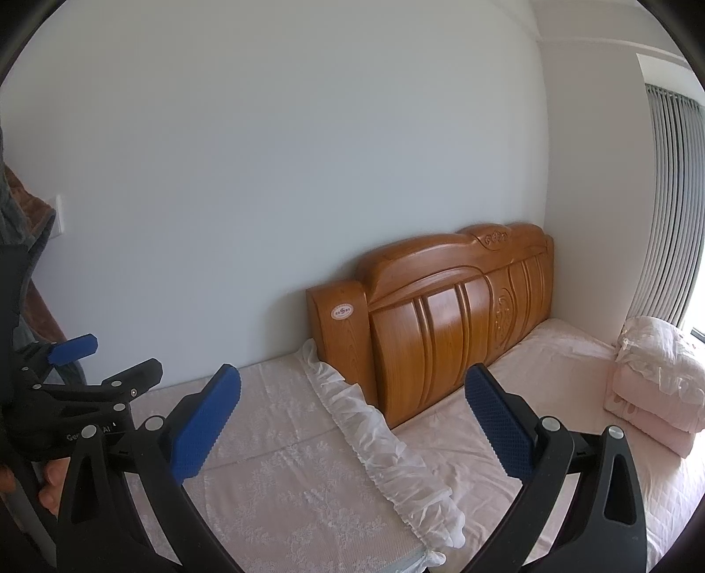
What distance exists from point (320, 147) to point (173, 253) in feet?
1.41

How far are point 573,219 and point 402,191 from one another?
1.23 meters

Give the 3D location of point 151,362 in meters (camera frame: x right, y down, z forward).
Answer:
(-0.134, 0.048, 0.142)

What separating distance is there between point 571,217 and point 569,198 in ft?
0.37

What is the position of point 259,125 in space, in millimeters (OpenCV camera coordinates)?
(-209, -373, 510)

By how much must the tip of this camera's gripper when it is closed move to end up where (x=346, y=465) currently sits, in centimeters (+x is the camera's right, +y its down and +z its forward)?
(-1.1, 27.6, 28.7)

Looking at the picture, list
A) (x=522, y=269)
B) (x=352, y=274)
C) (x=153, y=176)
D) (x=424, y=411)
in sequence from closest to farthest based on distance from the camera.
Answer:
(x=153, y=176) → (x=352, y=274) → (x=424, y=411) → (x=522, y=269)

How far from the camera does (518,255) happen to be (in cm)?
105.9

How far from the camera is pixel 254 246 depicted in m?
0.61

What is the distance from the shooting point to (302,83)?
51.0 cm

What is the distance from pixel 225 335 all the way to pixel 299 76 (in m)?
0.68

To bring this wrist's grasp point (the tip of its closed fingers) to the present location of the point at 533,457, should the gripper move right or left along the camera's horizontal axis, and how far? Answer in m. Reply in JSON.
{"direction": "right", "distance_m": 0.053}

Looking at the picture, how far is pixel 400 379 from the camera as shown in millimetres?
750

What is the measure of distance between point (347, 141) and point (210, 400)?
689mm

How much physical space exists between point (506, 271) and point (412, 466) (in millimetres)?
904

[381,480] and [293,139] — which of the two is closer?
[381,480]

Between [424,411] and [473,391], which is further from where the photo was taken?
[424,411]

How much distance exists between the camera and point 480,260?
0.91m

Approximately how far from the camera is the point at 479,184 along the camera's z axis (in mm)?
919

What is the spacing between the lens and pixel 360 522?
30.9 centimetres

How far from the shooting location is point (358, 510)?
1.079 feet

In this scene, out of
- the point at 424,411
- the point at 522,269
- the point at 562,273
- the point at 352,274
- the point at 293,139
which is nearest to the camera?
the point at 293,139

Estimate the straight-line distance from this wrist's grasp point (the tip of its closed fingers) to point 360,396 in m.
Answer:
0.49

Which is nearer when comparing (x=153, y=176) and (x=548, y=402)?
(x=153, y=176)

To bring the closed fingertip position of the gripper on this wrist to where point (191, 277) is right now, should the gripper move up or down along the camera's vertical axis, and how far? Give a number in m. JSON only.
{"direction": "up", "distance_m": 0.068}

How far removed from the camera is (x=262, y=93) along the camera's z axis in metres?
0.48

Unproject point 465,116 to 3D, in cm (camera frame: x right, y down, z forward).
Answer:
(41.7, -63.5, 77.8)
